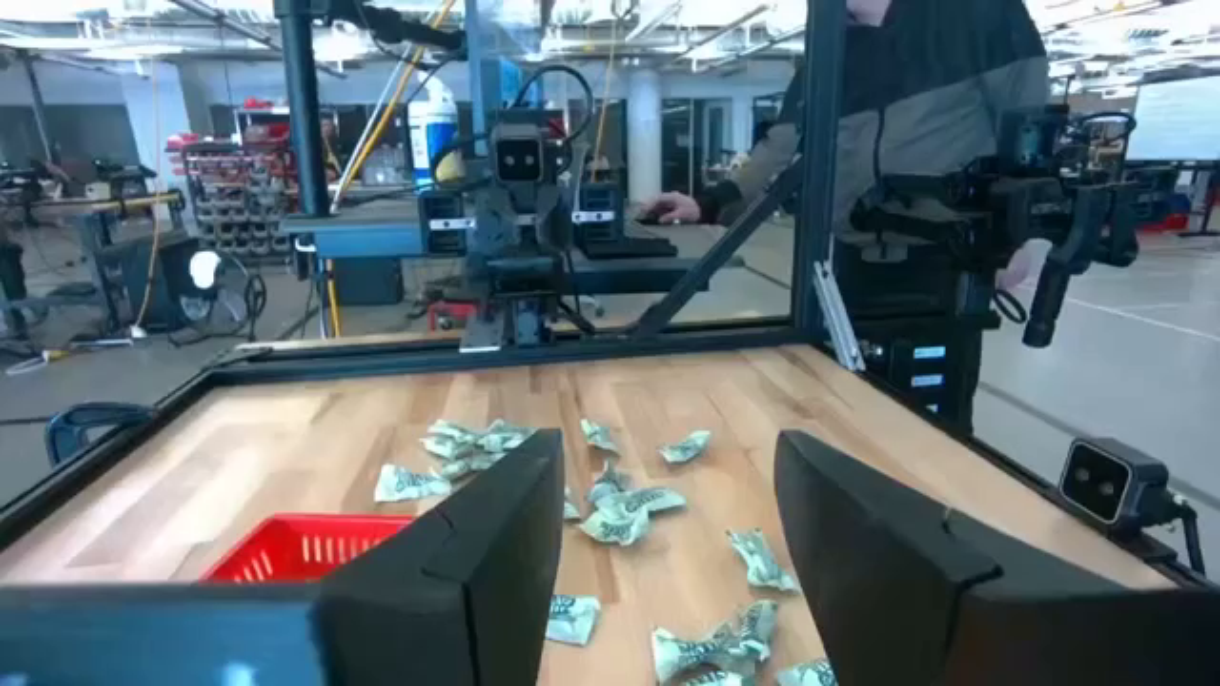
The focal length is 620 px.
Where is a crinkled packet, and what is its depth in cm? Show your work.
Pixel: (582, 610)
Opposite edges: (568, 643), (577, 596)
Size in the image = √((577 − 568)² + (643 − 596)²) = 48 px
True size ≈ 2.3 cm
Depth = focal length × true size ÷ size in the image = 620 × 2.3 ÷ 48 = 29.7 cm
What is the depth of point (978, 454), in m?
0.422
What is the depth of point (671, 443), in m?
0.439
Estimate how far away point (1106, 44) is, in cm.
307.2
